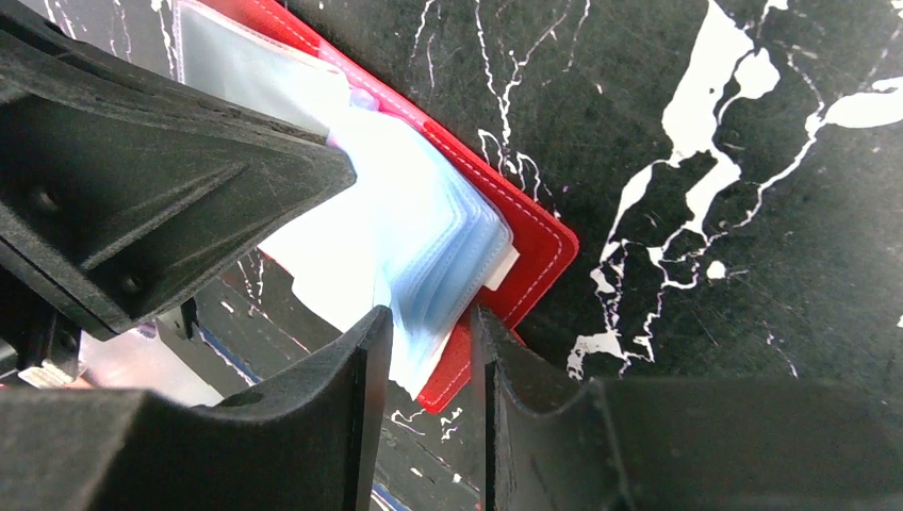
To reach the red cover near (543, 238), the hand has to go right.
